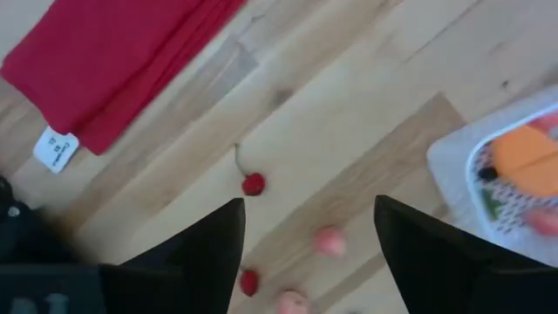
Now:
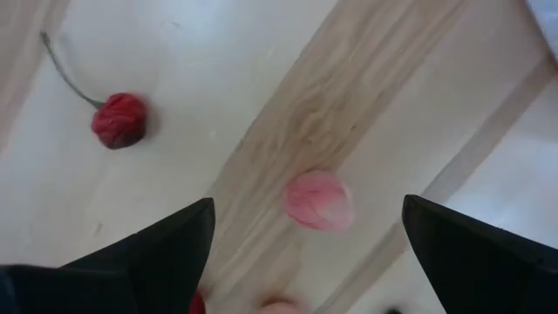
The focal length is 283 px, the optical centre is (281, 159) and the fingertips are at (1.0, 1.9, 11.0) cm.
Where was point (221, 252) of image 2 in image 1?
[272, 256]
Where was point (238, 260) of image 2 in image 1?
[280, 263]
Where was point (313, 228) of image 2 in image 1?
[324, 253]
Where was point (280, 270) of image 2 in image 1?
[302, 272]
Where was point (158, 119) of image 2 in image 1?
[267, 186]
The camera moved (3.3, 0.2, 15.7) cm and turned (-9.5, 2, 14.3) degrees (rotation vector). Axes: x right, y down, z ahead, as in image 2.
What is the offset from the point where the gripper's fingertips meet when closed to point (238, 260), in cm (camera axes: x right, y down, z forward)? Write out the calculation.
Match in image 1: (280, 263)
Lens distortion: small
Corrected for the turn = (280, 263) rotated by (9.5, -2, -14.3) degrees = (289, 211)
Disparity in x = 289 - 238 = 51 px
Pixels from centre = 289 - 281 = 8 px
Depth = (focal length * move right - pixels from centre * move ahead) / disparity = (283 * 3.3 - 8 * 15.7) / 51 = (933.9 - 125.6) / 51 = 808.3 / 51 = 15.8 cm
Right of the camera = (x - centre x) * depth / focal length = (238 - 281) * 15.8 / 283 = -2.4 cm
Down from the camera = (y - centre y) * depth / focal length = (260 - 159) * 15.8 / 283 = 5.6 cm
From the fingertips = (right, down, depth) - fingertips = (-2.4, 5.6, 15.8) - (1.0, 1.9, 11.0) = (-3.4, 3.7, 4.8) cm
Between the fingers? no
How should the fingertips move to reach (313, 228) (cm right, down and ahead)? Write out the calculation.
Match in image 1: (324, 253)
Lens distortion: small
Corrected for the turn = (324, 253) rotated by (9.5, -2, -14.3) degrees = (328, 192)
Disparity in y = 192 - 228 = -36 px
Pixels from centre = 192 - 159 = 33 px
Depth = (focal length * move down - pixels from centre * move ahead) / disparity = (283 * 0.2 - 33 * 15.7) / (-36) = (56.6 - 518.1) / (-36) = -461.5 / (-36) = 12.8 cm
Right of the camera = (x - centre x) * depth / focal length = (313 - 281) * 12.8 / 283 = 1.4 cm
Down from the camera = (y - centre y) * depth / focal length = (228 - 159) * 12.8 / 283 = 3.1 cm
From the fingertips = (right, down, depth) - fingertips = (1.4, 3.1, 12.8) - (1.0, 1.9, 11.0) = (0.4, 1.2, 1.8) cm
Between the fingers? maybe
